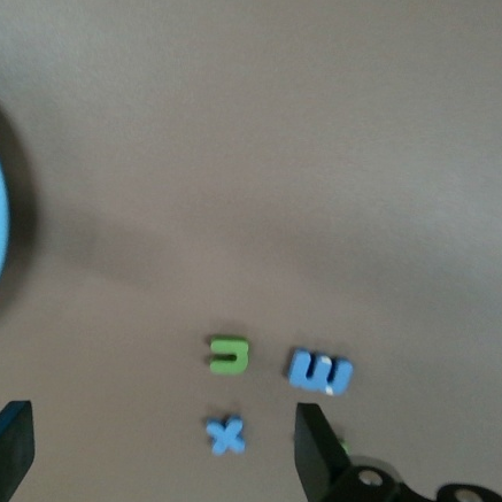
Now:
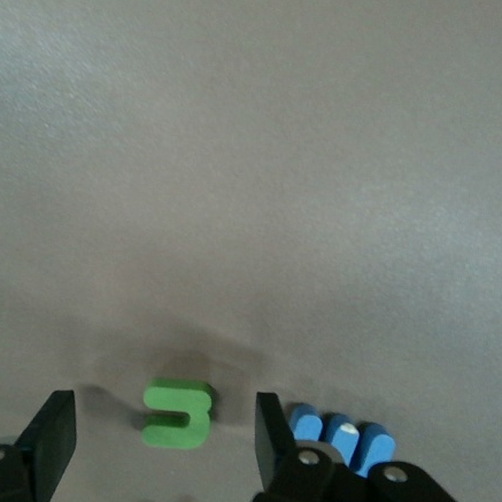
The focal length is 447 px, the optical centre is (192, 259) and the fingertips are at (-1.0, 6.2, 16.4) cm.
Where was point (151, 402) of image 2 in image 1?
[214, 349]
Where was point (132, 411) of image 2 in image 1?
[203, 353]
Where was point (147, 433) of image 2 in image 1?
[212, 366]
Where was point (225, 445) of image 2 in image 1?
[257, 371]
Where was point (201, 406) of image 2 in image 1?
[243, 350]
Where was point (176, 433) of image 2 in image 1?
[229, 366]
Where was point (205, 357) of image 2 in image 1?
[243, 323]
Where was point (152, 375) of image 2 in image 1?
[214, 333]
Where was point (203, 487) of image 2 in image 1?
[245, 395]
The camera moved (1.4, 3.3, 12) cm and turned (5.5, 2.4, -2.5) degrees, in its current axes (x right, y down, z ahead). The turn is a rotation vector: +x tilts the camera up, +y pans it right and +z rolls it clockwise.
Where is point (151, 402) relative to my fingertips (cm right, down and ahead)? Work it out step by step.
Same point in image 1: (214, 349)
Lens distortion: small
With the camera's turn undone = (214, 349) rotated by (-5.5, -2.4, 2.5) degrees = (191, 395)
Shift in x = 191 - 151 = 40 px
Pixels from centre = 191 - 192 = -1 px
Depth = (focal length * move right - pixels from centre * move ahead) / shift = (447 * 1.4 - (-1) * 12) / 40 = (625.8 - (-12)) / 40 = 637.8 / 40 = 15.9 cm
Right of the camera = (x - centre x) * depth / focal length = (151 - 192) * 15.9 / 447 = -1.5 cm
Down from the camera = (y - centre y) * depth / focal length = (402 - 259) * 15.9 / 447 = 5.1 cm
From the fingertips = (right, down, depth) - fingertips = (-1.5, 5.1, 15.9) - (-1.0, 6.2, 16.4) = (-0.5, -1.1, -0.5) cm
Between the fingers? maybe
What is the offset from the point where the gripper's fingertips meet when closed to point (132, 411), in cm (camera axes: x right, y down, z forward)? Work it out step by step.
Same point in image 1: (203, 353)
Lens distortion: small
With the camera's turn undone = (203, 353) rotated by (-5.5, -2.4, 2.5) degrees = (179, 399)
Shift in x = 179 - 132 = 47 px
Pixels from centre = 179 - 192 = -13 px
Depth = (focal length * move right - pixels from centre * move ahead) / shift = (447 * 1.4 - (-13) * 12) / 47 = (625.8 - (-156)) / 47 = 781.8 / 47 = 16.6 cm
Right of the camera = (x - centre x) * depth / focal length = (132 - 192) * 16.6 / 447 = -2.2 cm
Down from the camera = (y - centre y) * depth / focal length = (411 - 259) * 16.6 / 447 = 5.6 cm
From the fingertips = (right, down, depth) - fingertips = (-2.2, 5.6, 16.6) - (-1.0, 6.2, 16.4) = (-1.2, -0.6, 0.2) cm
Between the fingers? yes
